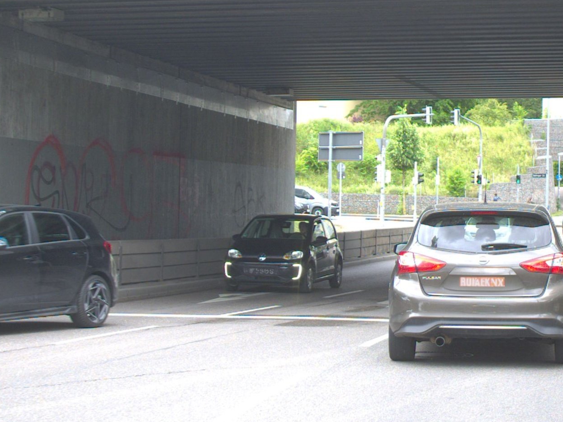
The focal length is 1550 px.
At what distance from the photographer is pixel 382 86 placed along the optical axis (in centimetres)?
4103

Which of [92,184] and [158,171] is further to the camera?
[158,171]

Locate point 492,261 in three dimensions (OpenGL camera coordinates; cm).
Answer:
(183, -44, -1341)

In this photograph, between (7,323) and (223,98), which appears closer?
(7,323)

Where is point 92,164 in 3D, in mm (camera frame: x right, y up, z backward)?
(-3780, 933, -31098)

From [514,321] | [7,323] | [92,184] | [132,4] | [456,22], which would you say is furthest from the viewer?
[92,184]

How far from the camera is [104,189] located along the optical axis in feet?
104

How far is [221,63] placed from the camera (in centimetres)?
3558

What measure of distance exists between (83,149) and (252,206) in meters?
11.3

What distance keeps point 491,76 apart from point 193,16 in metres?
12.1

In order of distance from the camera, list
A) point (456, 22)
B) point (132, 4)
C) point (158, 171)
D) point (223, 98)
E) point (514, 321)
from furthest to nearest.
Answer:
point (223, 98) → point (158, 171) → point (456, 22) → point (132, 4) → point (514, 321)

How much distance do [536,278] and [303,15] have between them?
14837 millimetres

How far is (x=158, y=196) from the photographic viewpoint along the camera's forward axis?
34.8 metres

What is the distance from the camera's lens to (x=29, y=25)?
2839 centimetres

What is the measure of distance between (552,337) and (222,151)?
2631 centimetres

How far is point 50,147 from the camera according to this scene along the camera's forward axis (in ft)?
95.7

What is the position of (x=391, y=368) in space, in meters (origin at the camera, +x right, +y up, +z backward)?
(1.00, -1.43, -14.10)

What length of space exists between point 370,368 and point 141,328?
5.53 m

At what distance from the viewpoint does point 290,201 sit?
45206 mm

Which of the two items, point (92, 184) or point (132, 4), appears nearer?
point (132, 4)

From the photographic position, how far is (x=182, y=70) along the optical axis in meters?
36.4

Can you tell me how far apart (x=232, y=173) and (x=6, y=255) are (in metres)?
23.1

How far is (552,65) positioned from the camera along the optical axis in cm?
3536
